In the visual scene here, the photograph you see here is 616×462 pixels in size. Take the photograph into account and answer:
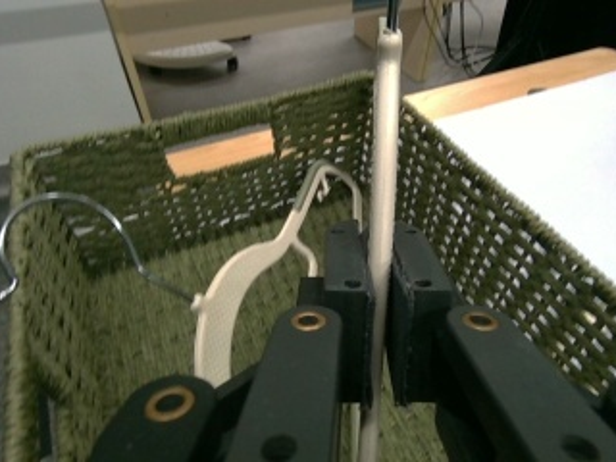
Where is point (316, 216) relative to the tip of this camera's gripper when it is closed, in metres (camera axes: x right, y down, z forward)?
(-0.007, -0.021, 0.266)

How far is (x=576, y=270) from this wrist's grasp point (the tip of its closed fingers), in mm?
154

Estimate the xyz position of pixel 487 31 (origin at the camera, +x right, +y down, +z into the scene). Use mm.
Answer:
(848, -938, 1914)

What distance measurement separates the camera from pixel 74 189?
28.9cm

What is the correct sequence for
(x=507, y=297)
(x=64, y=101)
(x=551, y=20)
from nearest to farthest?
(x=507, y=297) < (x=64, y=101) < (x=551, y=20)

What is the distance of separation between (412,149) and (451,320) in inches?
10.02

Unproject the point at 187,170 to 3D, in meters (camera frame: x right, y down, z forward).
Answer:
(-0.128, -0.065, 0.454)

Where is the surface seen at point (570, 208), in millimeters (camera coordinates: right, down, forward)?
(261, -22, 400)

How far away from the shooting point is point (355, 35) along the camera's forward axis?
2159 mm

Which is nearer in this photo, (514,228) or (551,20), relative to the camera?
(514,228)

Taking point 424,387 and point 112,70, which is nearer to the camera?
point 424,387

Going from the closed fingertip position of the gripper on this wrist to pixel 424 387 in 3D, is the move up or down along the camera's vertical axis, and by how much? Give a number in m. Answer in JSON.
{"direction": "down", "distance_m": 0.023}

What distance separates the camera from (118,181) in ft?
0.98

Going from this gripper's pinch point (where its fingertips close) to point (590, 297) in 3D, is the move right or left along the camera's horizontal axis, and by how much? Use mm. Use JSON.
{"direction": "right", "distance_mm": 127}

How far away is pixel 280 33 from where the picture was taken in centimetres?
217.1

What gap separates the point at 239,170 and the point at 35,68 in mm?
1145

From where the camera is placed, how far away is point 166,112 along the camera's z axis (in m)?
1.64

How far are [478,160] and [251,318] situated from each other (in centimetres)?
30.5

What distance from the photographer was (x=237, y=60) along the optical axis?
194.8 cm

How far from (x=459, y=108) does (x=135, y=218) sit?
1.450ft

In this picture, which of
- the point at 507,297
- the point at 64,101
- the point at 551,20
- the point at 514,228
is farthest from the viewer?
the point at 551,20

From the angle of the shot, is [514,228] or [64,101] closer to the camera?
[514,228]

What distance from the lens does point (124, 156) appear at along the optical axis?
0.949ft

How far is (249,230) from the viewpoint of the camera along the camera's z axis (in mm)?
370

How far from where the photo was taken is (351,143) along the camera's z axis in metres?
0.37

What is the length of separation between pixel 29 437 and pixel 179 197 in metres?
0.20
